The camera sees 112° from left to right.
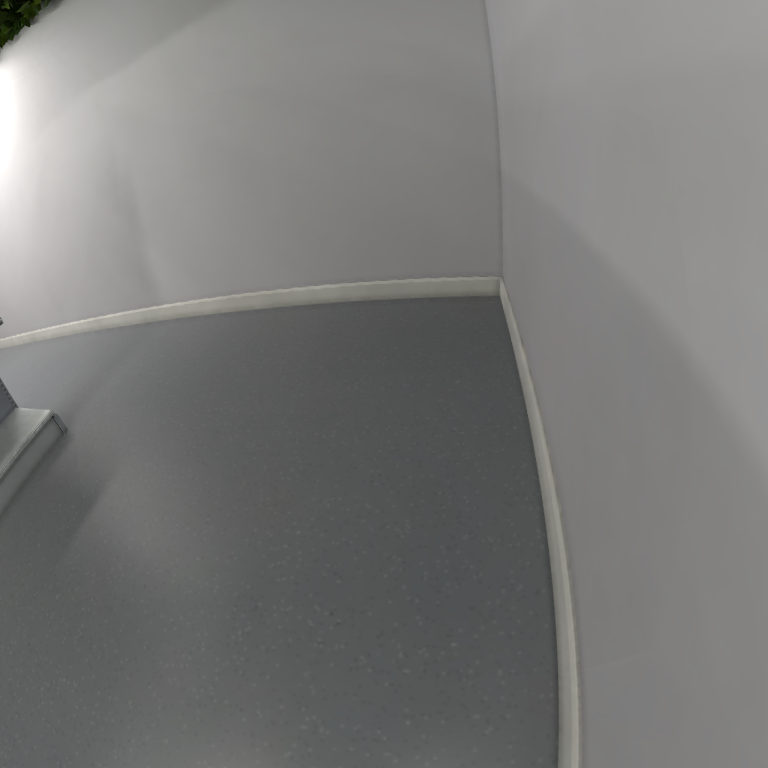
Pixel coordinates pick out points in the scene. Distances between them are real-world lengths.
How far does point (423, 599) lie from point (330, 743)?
1.202 ft

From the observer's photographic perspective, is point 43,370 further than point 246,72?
Yes

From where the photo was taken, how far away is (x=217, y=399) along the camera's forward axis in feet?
4.71

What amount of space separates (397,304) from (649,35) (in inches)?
65.93

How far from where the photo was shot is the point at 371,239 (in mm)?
1777

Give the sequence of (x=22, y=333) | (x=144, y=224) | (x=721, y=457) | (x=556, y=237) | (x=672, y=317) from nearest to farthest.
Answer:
(x=721, y=457) < (x=672, y=317) < (x=556, y=237) < (x=144, y=224) < (x=22, y=333)

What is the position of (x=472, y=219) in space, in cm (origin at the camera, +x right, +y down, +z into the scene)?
(40.0, -74.4, 164.6)

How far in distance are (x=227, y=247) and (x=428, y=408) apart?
1.41 meters

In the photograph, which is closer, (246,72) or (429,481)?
(429,481)

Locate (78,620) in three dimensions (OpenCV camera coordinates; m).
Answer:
(-0.826, 0.639, 0.698)

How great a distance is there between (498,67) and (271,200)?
1.19 meters

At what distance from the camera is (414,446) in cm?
112.1

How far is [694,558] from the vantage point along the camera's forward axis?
0.26 meters

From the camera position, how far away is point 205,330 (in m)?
1.97

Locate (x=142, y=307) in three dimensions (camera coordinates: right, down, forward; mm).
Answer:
(-1570, -497, 2196)

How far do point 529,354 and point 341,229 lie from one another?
1.08 m

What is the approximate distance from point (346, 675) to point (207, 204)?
6.721ft

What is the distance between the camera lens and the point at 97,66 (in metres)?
1.23

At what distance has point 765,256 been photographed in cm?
17.2

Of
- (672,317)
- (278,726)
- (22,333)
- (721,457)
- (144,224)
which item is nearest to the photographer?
(721,457)

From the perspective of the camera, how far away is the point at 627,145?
35.6 cm

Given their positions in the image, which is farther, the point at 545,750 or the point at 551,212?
the point at 551,212

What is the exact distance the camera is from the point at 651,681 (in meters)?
0.27
